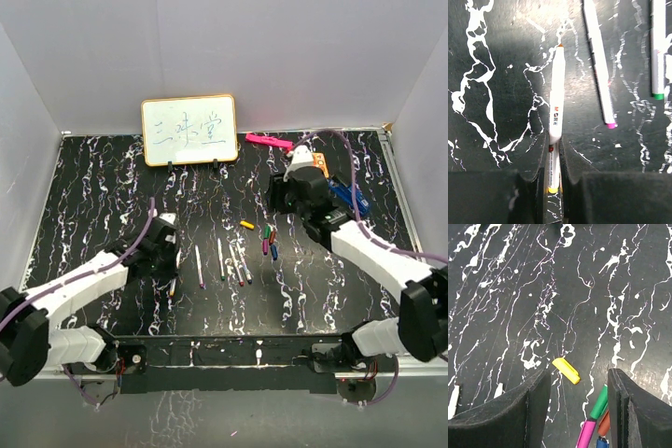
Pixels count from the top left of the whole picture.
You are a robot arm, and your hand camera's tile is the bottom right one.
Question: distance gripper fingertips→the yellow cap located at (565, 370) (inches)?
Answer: ~6.3 in.

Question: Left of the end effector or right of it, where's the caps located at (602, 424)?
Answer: Right.

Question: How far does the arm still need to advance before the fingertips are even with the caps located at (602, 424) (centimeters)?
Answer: ~2.5 cm.

